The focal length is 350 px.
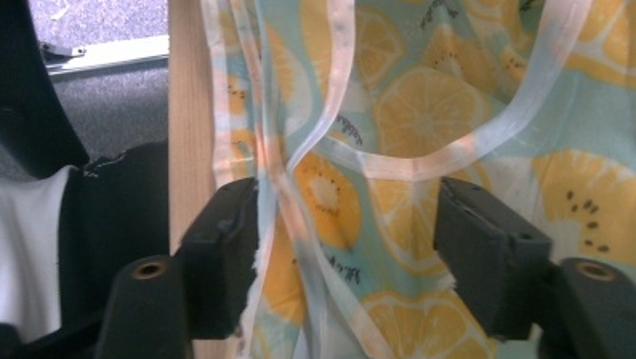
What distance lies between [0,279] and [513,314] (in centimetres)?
24.3

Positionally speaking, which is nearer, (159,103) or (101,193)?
(101,193)

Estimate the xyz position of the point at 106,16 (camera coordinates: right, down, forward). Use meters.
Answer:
(-0.716, -0.551, 1.177)

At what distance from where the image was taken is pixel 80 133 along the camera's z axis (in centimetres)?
96.5

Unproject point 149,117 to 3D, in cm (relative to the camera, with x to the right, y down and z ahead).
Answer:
(-47.7, -17.5, 98.6)

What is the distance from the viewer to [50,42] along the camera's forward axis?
1.12 m

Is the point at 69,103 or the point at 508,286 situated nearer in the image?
the point at 508,286

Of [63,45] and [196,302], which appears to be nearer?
[196,302]

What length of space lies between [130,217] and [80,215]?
3.4cm

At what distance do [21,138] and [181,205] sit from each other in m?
0.26

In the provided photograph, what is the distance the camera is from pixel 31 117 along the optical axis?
1.021 ft

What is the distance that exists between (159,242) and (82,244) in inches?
1.90

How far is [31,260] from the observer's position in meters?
0.21

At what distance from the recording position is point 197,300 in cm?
6.8

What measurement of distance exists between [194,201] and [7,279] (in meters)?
0.12

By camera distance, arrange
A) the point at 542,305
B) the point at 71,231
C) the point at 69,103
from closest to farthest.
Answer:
the point at 542,305
the point at 71,231
the point at 69,103

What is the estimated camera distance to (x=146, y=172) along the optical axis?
0.831 ft

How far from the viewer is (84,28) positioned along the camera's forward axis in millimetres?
1151

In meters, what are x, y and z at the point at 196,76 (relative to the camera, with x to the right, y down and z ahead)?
(-0.069, -0.058, 0.197)

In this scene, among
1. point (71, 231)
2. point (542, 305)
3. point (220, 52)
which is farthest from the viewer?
point (71, 231)

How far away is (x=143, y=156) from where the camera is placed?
0.858ft

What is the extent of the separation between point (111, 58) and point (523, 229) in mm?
1262

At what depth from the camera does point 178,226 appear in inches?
6.50
